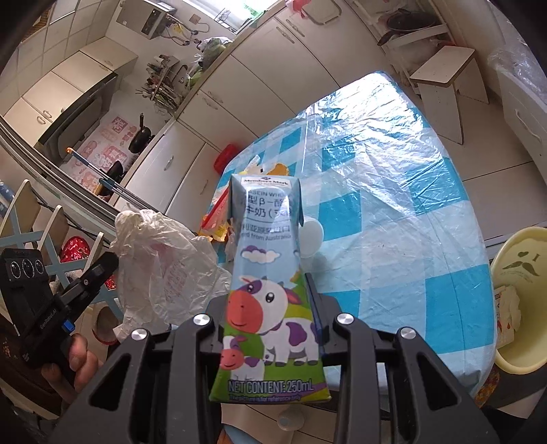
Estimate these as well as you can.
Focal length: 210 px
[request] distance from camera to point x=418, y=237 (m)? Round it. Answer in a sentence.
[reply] Its depth is about 0.14 m.
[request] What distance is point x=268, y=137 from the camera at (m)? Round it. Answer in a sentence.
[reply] The camera is 0.50 m from point x=268, y=137.
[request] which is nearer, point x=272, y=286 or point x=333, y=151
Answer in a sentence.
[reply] Point x=272, y=286 is closest.
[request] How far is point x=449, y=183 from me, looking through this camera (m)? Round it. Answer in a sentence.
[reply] That's 0.14 m.
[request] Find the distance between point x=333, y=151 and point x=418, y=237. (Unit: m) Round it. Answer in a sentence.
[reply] That's roughly 0.19 m.
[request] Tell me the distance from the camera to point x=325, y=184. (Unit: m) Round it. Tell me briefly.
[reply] Approximately 0.27 m.
